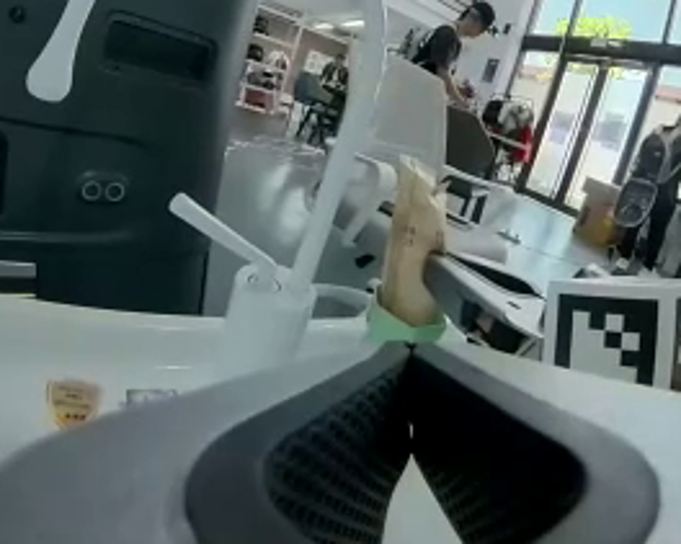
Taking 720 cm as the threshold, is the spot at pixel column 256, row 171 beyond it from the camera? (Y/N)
N.
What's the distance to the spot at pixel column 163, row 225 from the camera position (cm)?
47.6 cm from the camera.
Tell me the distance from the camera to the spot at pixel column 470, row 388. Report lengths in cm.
It's about 8.8 cm away.
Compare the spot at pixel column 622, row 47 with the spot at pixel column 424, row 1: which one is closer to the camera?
The spot at pixel column 622, row 47, it seems.
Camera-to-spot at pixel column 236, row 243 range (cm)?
The depth is 23.2 cm.
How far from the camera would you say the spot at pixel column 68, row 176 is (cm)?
Looks like 37.1 cm.
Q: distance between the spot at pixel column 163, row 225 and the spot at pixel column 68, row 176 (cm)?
It comes to 12.9 cm.
